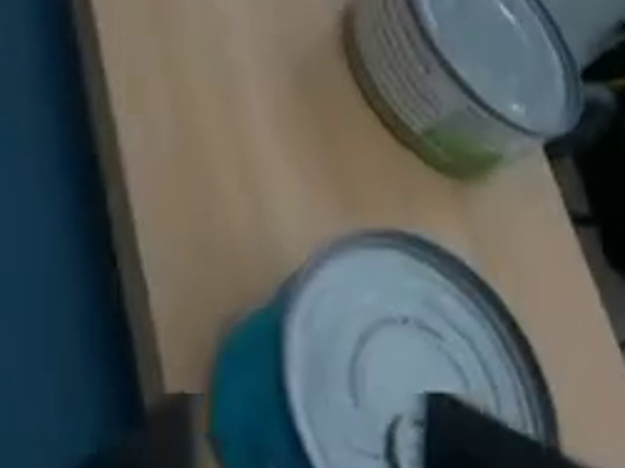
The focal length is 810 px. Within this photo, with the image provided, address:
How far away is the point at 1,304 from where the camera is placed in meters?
0.215

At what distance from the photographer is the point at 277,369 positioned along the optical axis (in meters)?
0.172

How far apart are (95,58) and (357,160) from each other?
0.090m

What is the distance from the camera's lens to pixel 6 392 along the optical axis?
20.5cm

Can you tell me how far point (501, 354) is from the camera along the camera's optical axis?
0.219 metres

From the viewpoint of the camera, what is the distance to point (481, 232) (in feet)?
0.958

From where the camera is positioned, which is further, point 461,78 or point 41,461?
point 461,78

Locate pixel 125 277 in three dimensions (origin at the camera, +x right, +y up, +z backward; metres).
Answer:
(-0.047, -0.011, -0.200)

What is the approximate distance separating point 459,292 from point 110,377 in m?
0.100

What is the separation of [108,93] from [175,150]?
2.3 centimetres

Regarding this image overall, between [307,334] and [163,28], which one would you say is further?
[163,28]

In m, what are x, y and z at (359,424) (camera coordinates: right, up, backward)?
(0.010, -0.042, -0.178)

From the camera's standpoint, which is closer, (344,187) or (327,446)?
(327,446)

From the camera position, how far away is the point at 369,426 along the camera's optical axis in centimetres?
18.0

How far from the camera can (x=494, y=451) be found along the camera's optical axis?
8.7 centimetres

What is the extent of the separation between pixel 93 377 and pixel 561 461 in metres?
0.165

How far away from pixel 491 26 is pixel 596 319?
115 millimetres

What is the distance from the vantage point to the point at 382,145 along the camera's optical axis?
0.279 metres

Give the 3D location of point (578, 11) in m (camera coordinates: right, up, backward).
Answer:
(0.871, 0.731, -2.827)

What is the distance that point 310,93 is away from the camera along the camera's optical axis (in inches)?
10.54

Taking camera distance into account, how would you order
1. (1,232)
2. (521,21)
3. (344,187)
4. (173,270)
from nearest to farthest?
(173,270), (1,232), (344,187), (521,21)

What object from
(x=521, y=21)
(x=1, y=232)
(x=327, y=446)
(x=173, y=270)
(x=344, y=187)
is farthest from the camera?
(x=521, y=21)

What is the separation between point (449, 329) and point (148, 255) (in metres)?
0.079
